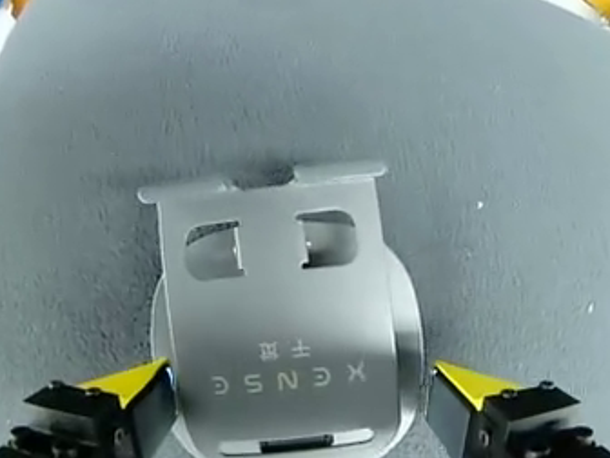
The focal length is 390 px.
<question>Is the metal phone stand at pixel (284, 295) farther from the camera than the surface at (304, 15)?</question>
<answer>no</answer>
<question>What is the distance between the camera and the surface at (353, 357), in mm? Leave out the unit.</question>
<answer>94</answer>
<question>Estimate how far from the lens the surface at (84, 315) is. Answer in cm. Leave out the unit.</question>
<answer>10.8</answer>
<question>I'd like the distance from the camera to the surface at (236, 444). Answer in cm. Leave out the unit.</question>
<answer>9.2</answer>
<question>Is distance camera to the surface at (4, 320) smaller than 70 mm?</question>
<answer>no</answer>
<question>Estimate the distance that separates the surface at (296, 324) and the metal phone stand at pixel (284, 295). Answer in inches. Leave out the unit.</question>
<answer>0.3</answer>
